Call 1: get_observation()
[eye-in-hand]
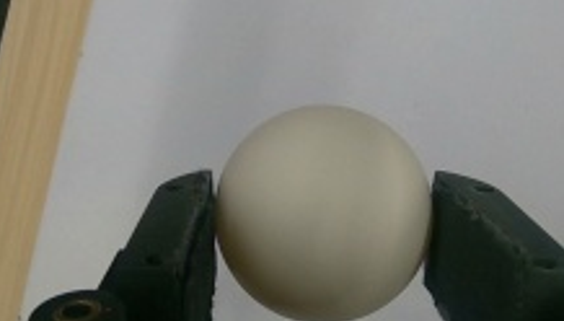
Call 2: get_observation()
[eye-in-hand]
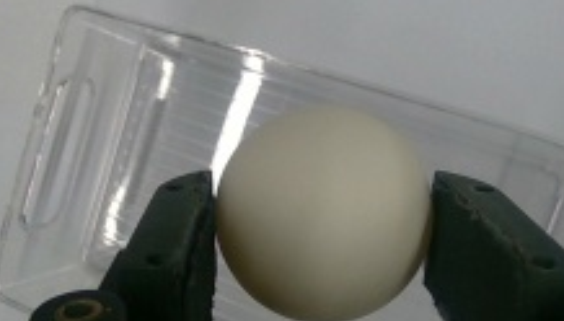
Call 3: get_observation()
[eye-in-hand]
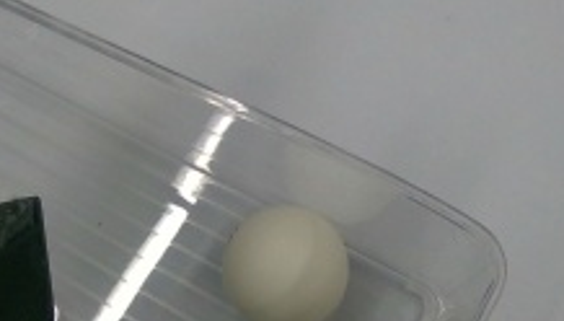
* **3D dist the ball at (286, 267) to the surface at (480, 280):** 8.1 cm
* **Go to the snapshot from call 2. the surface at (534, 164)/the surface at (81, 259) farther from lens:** The surface at (81, 259)
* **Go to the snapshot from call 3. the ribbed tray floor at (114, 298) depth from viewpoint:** 21.2 cm
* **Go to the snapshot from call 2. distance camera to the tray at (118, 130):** 36.0 cm
